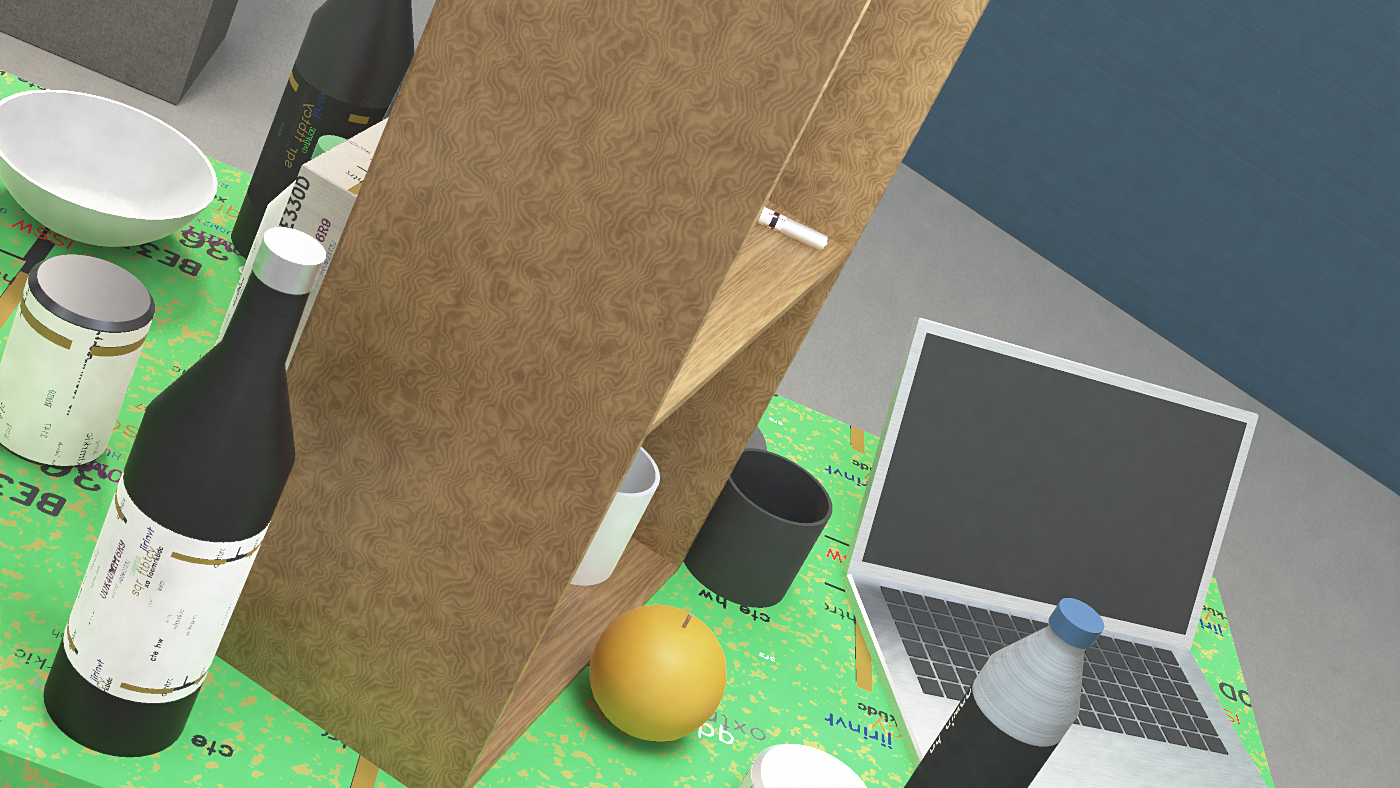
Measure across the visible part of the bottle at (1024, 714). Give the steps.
Actual size ≈ 6.1 cm
Opposite edges: (974, 681), (1061, 739)
Size in the image = √((1061 - 974)² + (739 - 681)²) = 105 px
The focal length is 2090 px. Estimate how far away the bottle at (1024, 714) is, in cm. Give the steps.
Depth = focal length · actual size / size in the image = 2090 · 6.1 / 105 = 121.4 cm
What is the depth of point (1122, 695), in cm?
153.5
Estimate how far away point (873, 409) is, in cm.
375.2
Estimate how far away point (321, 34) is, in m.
1.449
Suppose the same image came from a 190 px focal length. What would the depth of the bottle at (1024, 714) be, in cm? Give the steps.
Depth = focal length · actual size / size in the image = 190 · 6.1 / 105 = 11.0 cm
